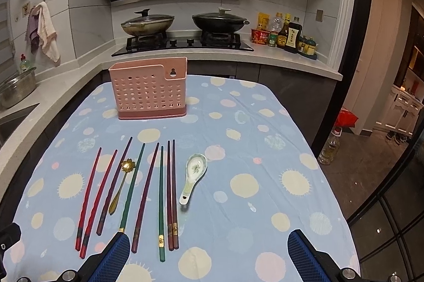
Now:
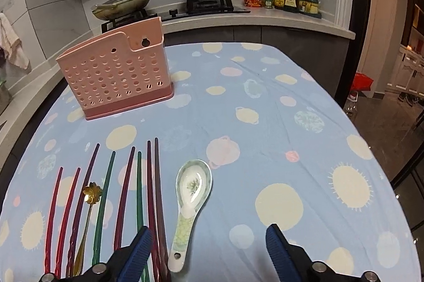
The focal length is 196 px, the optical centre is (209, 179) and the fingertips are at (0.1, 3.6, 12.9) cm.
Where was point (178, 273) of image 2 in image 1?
[183, 206]
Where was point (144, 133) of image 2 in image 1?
[165, 135]
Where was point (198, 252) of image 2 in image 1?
[194, 201]
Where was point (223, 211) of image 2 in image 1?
[211, 183]
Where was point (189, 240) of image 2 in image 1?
[190, 195]
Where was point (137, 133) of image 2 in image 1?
[161, 134]
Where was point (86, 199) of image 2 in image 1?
[122, 168]
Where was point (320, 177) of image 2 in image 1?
[273, 174]
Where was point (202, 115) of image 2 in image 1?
[204, 130]
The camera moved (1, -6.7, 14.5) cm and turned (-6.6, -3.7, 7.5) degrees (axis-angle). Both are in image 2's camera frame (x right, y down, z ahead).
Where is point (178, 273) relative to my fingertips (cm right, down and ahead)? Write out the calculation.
In image 1: (183, 206)
Lens distortion: too large to triangulate
Depth ≈ 16.3 cm
Right of the camera ≈ -2.9 cm
Down from the camera ≈ 8.6 cm
From the fingertips = (right, down, depth) − fingertips = (-2.9, 8.6, 16.3) − (0.1, 3.6, 12.9) = (-3.0, 5.0, 3.4) cm
If I closed now, would that point be between the fingertips? no
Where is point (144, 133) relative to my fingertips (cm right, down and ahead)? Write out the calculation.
In image 1: (165, 135)
Lens distortion: too large to triangulate
Depth ≈ 27.0 cm
Right of the camera ≈ -9.6 cm
Down from the camera ≈ -6.8 cm
From the fingertips = (right, down, depth) − fingertips = (-9.6, -6.8, 27.0) − (0.1, 3.6, 12.9) = (-9.7, -10.4, 14.1) cm
If I closed now, would that point be between the fingertips? no
